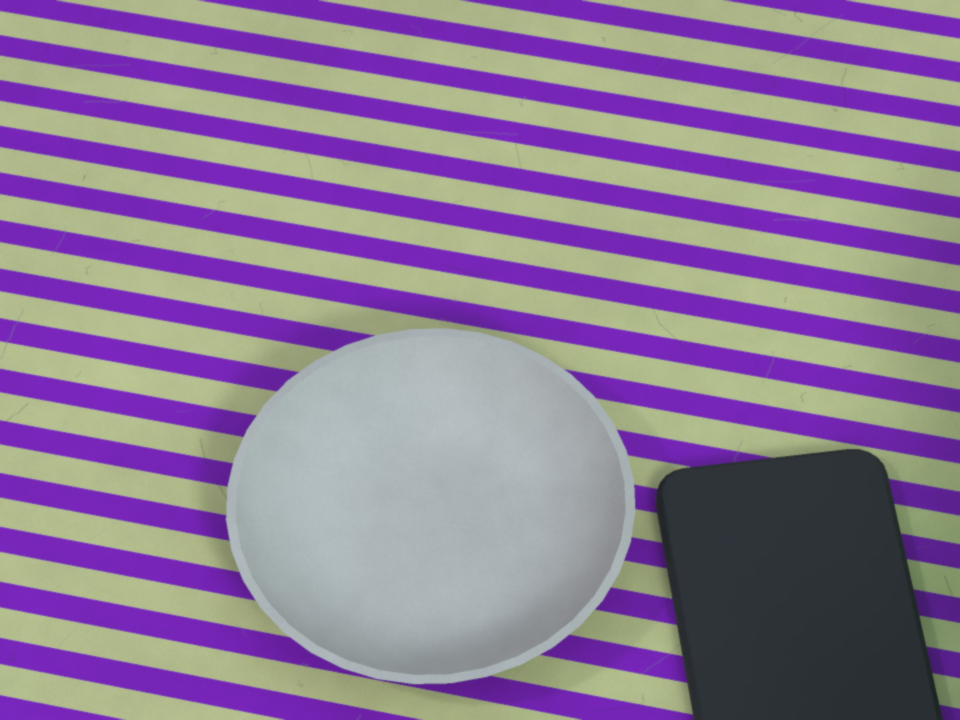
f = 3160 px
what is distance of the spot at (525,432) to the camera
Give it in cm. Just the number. 101.0
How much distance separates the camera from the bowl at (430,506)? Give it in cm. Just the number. 100.1
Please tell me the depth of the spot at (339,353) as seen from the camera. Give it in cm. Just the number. 100.8
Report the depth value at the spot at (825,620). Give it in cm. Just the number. 97.3
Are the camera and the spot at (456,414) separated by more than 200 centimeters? no
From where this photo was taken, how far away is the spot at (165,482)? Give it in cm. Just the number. 101.2
